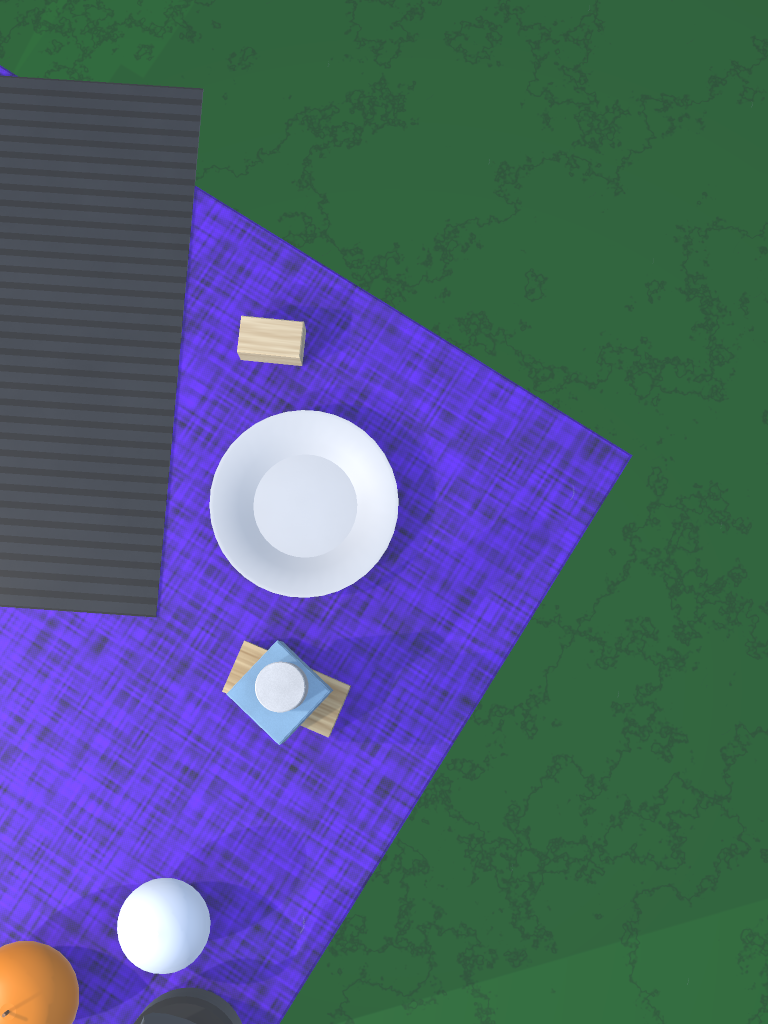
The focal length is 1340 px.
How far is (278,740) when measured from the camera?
939mm

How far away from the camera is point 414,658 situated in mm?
1026

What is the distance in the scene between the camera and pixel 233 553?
3.340ft

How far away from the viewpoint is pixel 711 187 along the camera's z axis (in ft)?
6.392

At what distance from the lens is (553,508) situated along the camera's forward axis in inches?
40.93

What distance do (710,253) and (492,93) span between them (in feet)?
1.301

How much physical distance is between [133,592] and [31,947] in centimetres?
26.7

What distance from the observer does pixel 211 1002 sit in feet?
3.178

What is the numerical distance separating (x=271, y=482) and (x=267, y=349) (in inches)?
4.04

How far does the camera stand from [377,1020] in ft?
5.939

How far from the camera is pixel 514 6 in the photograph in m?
1.984

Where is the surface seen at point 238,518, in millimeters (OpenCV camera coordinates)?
(-112, 5, 1029)

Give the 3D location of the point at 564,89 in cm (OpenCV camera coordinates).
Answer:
(26.5, -62.1, 196.8)

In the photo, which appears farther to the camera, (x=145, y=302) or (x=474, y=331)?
(x=474, y=331)

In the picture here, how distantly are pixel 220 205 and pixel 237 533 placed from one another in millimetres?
266

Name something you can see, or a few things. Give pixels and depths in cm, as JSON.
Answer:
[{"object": "cylinder", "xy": [281, 686], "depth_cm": 90.8}, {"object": "block", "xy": [271, 340], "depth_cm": 102.8}]

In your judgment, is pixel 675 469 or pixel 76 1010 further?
pixel 675 469

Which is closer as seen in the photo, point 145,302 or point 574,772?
point 145,302
